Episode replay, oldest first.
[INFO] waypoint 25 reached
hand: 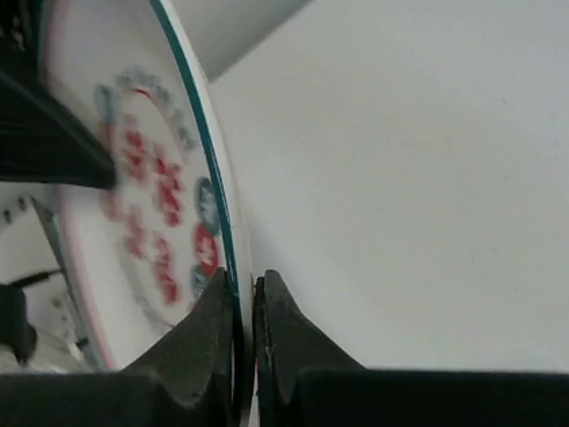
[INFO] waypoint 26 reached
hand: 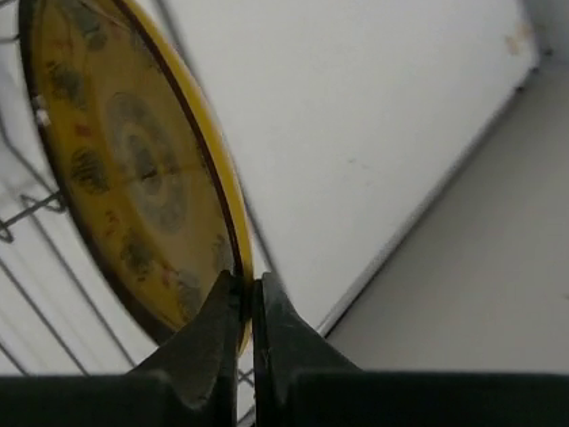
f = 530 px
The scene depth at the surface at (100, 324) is 15.1 inches.
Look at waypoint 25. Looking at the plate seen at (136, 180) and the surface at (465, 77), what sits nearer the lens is the plate seen at (136, 180).
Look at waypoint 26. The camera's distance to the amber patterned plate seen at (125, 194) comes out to 8.5 inches.
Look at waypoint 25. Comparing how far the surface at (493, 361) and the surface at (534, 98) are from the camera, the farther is the surface at (534, 98).
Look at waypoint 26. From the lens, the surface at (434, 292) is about 22.4 inches away.
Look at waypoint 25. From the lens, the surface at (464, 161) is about 22.5 inches away.
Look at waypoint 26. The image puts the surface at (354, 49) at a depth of 17.2 inches.
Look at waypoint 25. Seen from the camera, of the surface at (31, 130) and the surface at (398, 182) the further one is the surface at (398, 182).
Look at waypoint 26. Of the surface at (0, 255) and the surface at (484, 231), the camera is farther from the surface at (484, 231).
